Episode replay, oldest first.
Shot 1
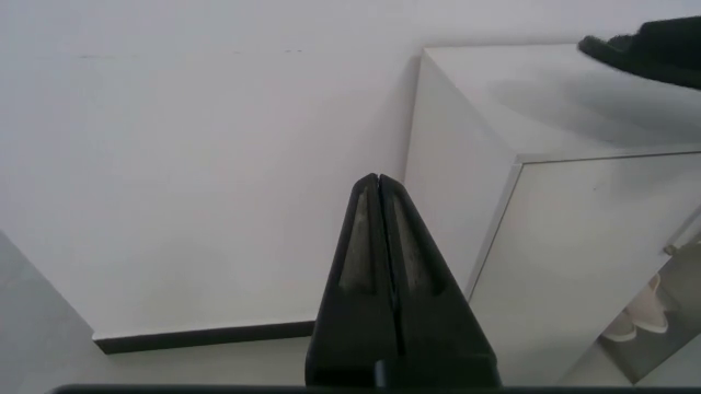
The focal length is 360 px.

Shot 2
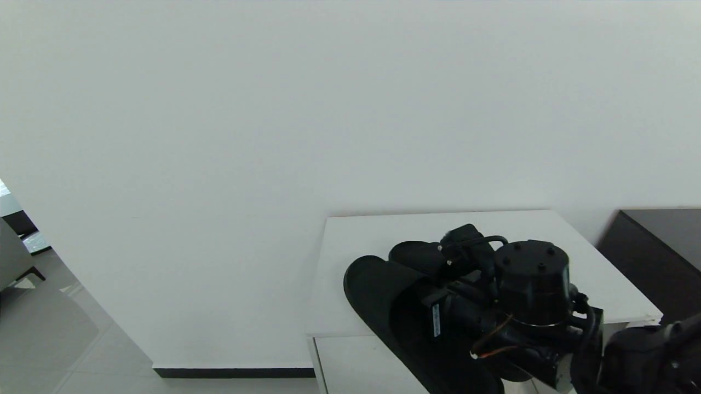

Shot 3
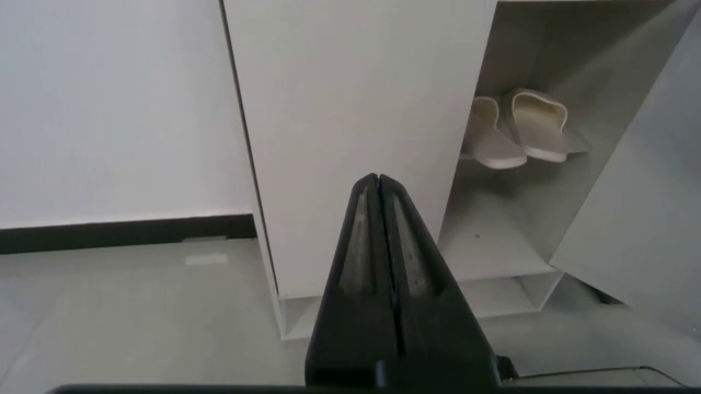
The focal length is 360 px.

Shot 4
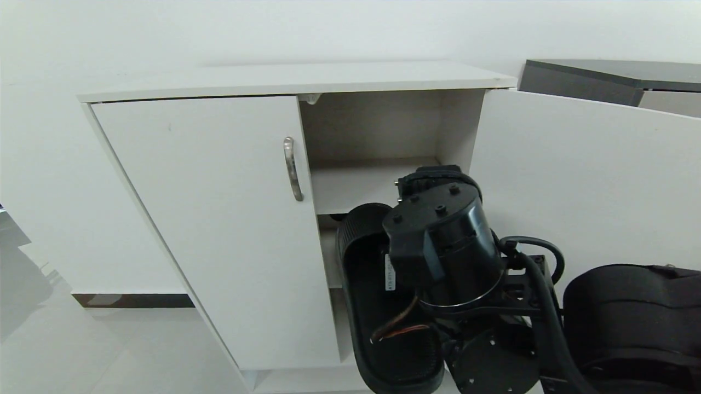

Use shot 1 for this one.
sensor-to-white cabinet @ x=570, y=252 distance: 40 centimeters
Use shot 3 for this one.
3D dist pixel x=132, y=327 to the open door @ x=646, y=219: 84 centimeters
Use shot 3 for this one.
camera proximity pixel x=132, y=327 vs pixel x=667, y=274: pixel x=667, y=274
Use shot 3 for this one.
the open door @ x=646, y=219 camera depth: 49 centimeters
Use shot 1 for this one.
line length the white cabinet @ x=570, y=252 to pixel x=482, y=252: 11 centimeters
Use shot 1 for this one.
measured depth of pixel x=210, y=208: 62 centimeters
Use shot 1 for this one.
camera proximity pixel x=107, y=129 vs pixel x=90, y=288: pixel x=107, y=129
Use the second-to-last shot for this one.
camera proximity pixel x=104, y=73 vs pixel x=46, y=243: pixel x=104, y=73
